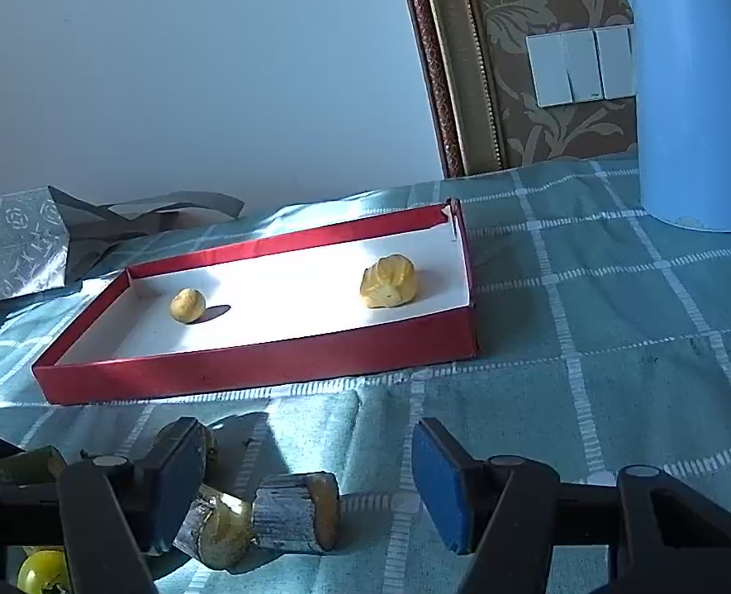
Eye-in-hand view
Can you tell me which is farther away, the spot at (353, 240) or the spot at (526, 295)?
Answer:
spot at (353, 240)
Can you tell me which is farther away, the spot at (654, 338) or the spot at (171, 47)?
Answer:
spot at (171, 47)
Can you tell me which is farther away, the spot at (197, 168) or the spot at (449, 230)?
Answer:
spot at (197, 168)
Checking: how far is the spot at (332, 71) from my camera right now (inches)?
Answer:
31.8
